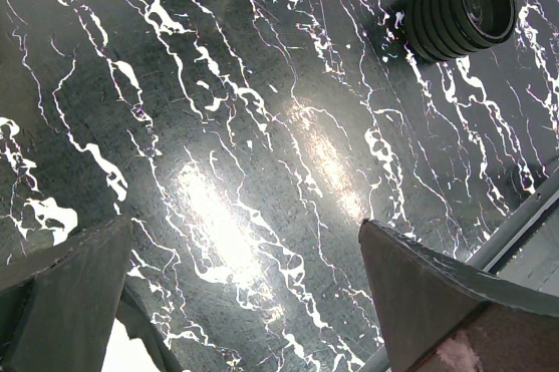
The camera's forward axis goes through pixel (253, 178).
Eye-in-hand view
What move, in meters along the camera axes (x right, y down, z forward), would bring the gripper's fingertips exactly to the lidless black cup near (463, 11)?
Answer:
(0.200, -0.176, 0.216)
